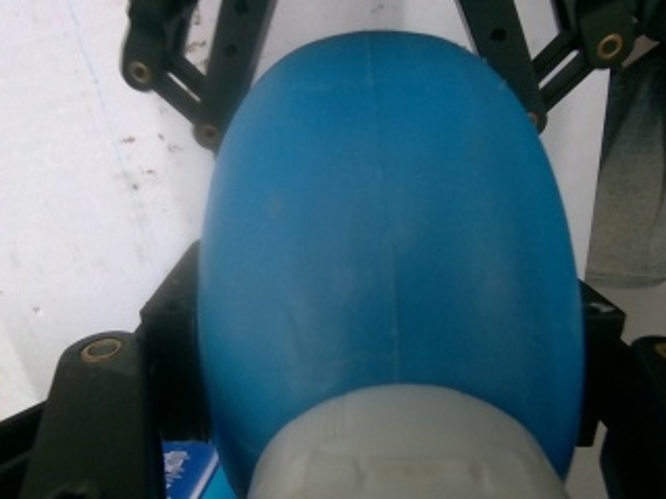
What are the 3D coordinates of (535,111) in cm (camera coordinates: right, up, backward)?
(4.8, 3.3, -10.8)

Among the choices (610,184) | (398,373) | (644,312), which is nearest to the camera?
(398,373)

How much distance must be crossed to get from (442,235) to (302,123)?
0.090 feet

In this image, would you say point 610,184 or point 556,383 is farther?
point 610,184

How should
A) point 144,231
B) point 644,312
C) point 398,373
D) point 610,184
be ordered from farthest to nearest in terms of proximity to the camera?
1. point 644,312
2. point 610,184
3. point 144,231
4. point 398,373

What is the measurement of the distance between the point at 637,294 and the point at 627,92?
771 mm

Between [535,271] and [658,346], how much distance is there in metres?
0.026

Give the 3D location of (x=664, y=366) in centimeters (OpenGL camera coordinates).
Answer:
(4.9, -1.7, -6.8)

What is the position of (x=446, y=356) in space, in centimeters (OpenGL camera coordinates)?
(1.6, -1.5, -6.3)

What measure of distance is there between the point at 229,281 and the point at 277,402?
0.76 inches

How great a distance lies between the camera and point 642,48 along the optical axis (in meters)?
0.416

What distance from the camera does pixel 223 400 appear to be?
70mm

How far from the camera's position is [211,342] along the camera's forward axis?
0.233ft

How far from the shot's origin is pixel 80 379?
6.4 cm

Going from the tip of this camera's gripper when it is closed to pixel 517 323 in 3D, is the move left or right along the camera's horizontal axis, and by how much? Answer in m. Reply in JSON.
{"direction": "right", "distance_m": 0.021}

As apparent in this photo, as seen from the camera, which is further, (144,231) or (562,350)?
(144,231)

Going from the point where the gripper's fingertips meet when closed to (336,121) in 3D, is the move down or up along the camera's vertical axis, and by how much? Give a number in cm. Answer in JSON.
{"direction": "up", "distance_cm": 2.7}

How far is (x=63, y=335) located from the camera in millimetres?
362

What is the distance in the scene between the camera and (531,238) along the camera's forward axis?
6.8cm

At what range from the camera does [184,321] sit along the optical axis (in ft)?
0.254

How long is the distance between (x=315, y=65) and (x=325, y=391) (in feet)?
0.169

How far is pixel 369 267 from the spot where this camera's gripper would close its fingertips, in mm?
49

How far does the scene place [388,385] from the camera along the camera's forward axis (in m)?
0.062

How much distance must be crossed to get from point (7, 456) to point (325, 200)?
61 millimetres

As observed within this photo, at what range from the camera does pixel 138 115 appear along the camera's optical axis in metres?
0.283

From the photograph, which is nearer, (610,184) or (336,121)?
(336,121)

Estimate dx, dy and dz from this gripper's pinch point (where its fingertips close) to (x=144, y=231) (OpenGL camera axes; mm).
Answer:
(-140, 20, -203)
